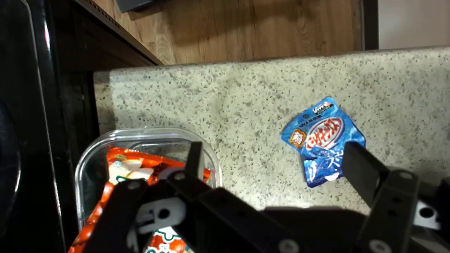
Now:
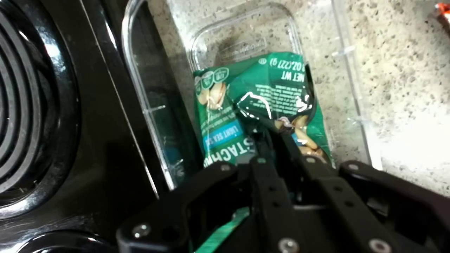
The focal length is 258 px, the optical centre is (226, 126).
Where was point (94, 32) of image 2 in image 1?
[53, 148]
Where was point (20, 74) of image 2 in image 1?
out of view
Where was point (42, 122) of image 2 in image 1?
out of view
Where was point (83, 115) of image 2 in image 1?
[21, 203]
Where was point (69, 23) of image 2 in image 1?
[32, 134]
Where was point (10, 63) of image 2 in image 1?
out of view
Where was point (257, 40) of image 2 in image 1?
hidden
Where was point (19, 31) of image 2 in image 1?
out of view
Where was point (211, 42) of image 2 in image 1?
hidden
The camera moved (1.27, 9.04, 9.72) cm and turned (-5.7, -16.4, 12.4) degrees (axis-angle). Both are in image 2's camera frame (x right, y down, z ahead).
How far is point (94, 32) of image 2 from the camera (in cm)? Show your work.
Match in image 1: (53, 148)
Lens distortion: small
Without the rotation = (53, 148) rotated by (5.7, 16.4, -12.4) degrees = (150, 146)
Parallax in y = 146 − 32 = 114 px
Pixels from centre = 146 − 126 = 20 px
Depth = (focal length × move down − pixels from centre × move ahead) ÷ parallax = (258 × 9.04 − 20 × 9.72) ÷ 114 = (2332.32 − 194.4) ÷ 114 = 2137.92 ÷ 114 = 18.8 cm
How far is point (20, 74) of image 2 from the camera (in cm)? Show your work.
Match in image 1: out of view, so can't triangulate
Depth ≈ 20.0 cm
